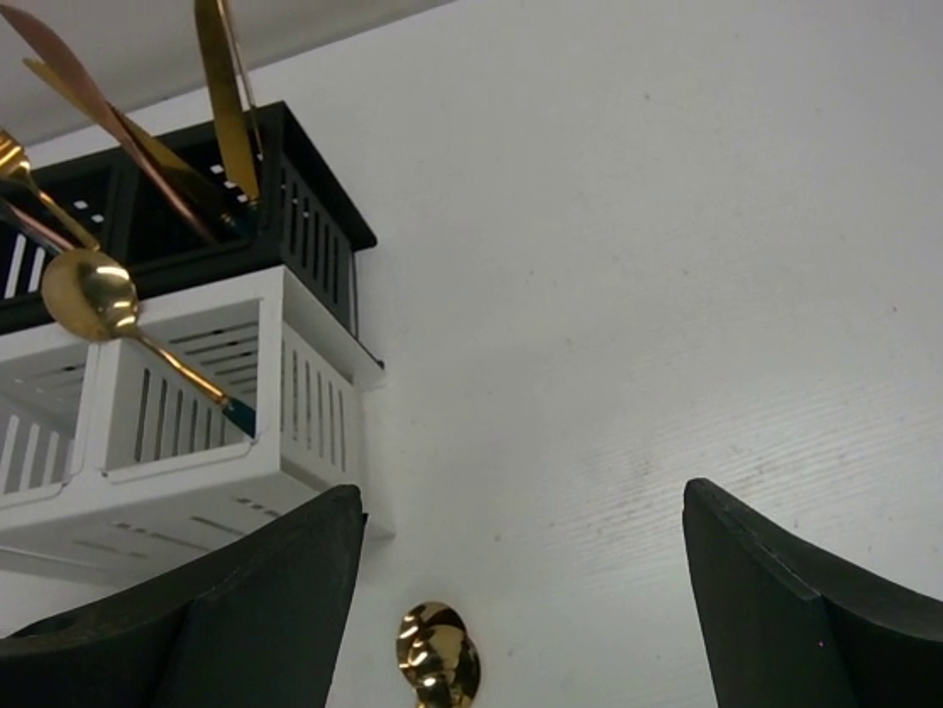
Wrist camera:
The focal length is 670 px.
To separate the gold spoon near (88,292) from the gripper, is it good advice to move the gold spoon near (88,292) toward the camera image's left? Yes.
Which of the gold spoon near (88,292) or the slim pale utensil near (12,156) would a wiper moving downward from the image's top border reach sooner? The slim pale utensil.
